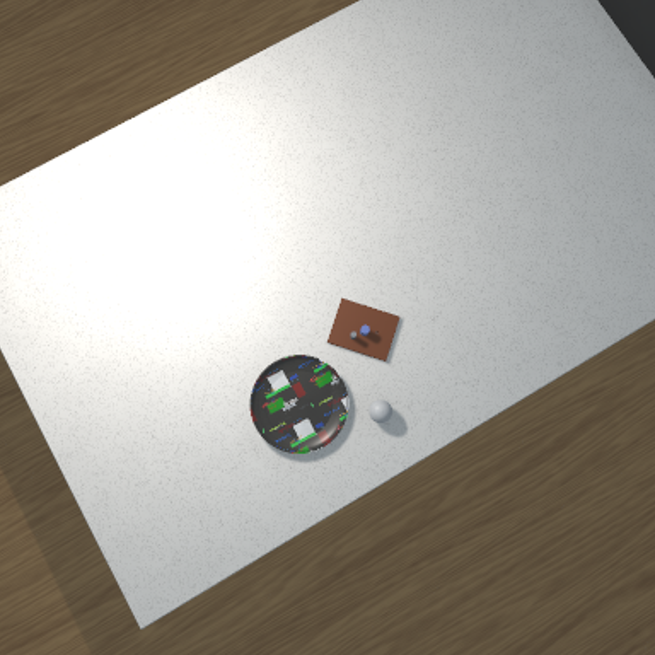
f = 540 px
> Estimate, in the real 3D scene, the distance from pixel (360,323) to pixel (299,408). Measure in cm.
19.7cm
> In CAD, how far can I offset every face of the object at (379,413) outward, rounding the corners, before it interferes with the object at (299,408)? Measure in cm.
3.8cm
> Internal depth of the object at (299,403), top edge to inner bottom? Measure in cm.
1.4cm
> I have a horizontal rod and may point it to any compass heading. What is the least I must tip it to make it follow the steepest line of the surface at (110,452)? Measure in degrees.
0 degrees
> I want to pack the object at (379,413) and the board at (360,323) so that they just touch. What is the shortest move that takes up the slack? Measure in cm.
7.4cm
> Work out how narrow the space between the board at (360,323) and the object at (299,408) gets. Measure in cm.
3.7cm
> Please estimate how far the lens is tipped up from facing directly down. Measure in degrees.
11 degrees
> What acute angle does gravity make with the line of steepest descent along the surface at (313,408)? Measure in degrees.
90 degrees
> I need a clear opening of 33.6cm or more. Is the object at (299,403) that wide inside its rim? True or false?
false
